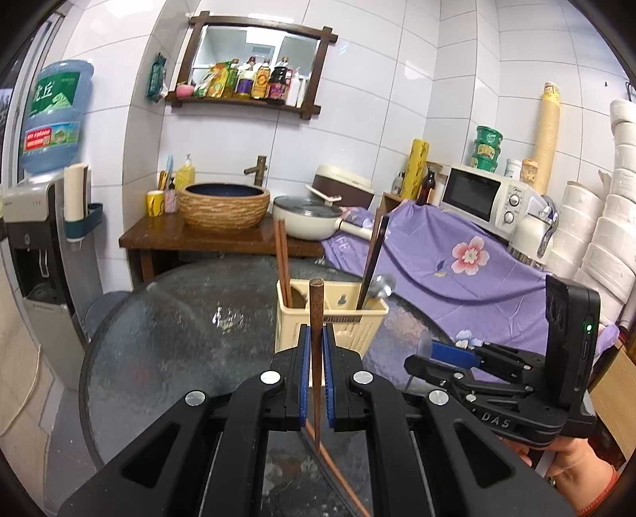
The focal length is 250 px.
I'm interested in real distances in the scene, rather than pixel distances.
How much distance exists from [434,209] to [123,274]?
1.416 m

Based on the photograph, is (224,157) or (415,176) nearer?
(224,157)

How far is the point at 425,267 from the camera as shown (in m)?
0.898

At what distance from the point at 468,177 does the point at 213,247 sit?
1.114 meters

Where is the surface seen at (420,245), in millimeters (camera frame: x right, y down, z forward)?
(445, -95, 984)

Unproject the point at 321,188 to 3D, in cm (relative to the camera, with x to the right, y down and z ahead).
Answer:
(1.9, -36.5, 108.4)

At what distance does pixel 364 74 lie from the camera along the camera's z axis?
102.1 cm

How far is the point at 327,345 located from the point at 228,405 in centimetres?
5.0

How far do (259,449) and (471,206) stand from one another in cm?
114.8

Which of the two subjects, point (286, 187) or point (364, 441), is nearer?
point (364, 441)

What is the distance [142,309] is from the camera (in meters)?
0.412

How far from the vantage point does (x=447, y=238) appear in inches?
36.04

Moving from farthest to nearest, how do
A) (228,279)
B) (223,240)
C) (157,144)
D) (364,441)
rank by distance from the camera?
(157,144) → (223,240) → (228,279) → (364,441)

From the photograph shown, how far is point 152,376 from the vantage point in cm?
28.8

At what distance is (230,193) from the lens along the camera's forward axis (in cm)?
107.7

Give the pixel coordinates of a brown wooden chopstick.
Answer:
[316,318]

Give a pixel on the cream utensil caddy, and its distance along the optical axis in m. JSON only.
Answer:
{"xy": [350, 322], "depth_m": 0.304}

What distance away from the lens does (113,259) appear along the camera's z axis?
73.2cm

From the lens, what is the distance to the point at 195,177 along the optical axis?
1056 mm
